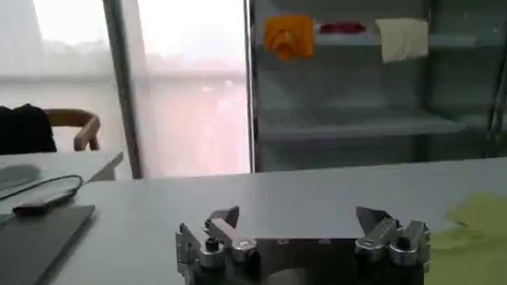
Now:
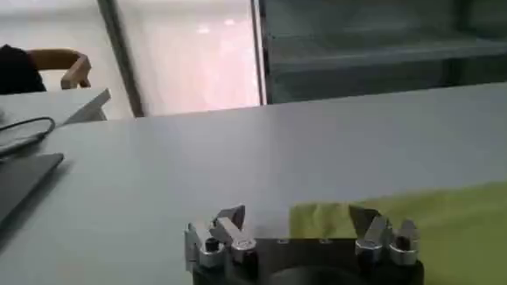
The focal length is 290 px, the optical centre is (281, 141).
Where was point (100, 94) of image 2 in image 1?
[116, 157]
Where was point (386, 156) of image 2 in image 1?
[335, 217]
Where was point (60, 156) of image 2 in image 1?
[93, 207]
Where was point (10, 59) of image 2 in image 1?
[29, 116]
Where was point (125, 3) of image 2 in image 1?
[137, 71]
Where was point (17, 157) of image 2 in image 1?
[56, 207]
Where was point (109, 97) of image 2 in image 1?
[122, 159]
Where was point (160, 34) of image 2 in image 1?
[165, 100]
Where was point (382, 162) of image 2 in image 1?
[331, 222]
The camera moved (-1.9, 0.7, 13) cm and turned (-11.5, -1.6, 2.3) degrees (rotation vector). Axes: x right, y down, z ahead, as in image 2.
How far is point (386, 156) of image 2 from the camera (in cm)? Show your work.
In image 1: (335, 217)
Lens distortion: small
Corrected for the turn = (335, 217) rotated by (11.5, 1.6, -2.3) degrees = (343, 155)
Disparity in x = 343 - 386 = -43 px
Pixels from centre = 343 - 281 = 62 px
Depth = (focal length * move right - pixels from centre * move ahead) / disparity = (290 * (-1.9) - 62 * 13) / (-43) = (-551 - 806) / (-43) = -1357 / (-43) = 31.6 cm
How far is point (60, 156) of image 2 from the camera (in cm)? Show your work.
In image 1: (93, 207)
Lens distortion: small
Corrected for the turn = (93, 207) rotated by (11.5, 1.6, -2.3) degrees = (111, 154)
Disparity in x = 111 - 60 = 51 px
Pixels from centre = 111 - 281 = -170 px
Depth = (focal length * move right - pixels from centre * move ahead) / disparity = (290 * (-1.9) - (-170) * 13) / 51 = (-551 - (-2210)) / 51 = 1659 / 51 = 32.5 cm
